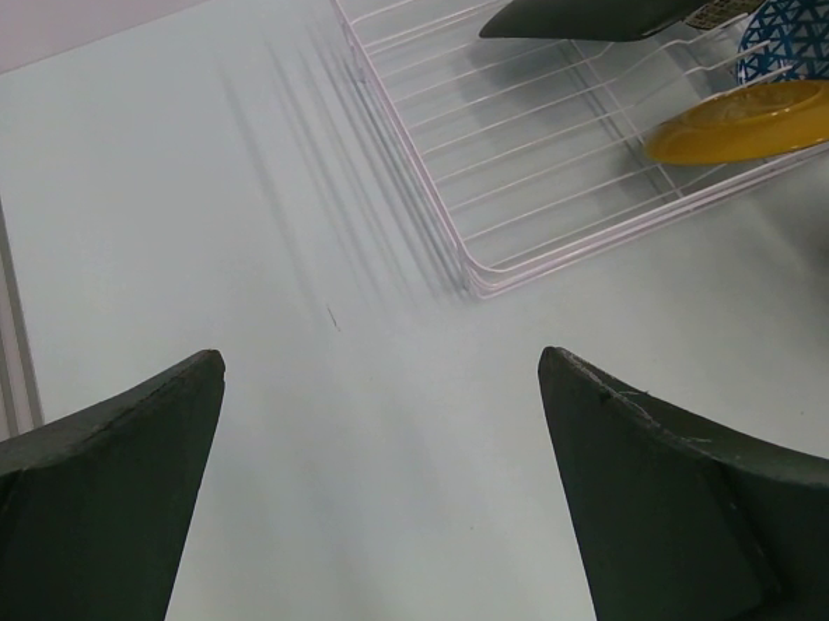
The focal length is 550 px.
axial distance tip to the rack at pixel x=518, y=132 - 35.4cm.
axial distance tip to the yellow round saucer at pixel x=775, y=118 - 25.6cm.
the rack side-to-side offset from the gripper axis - 12.6cm to the right.
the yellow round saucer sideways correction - 27.6cm to the right.
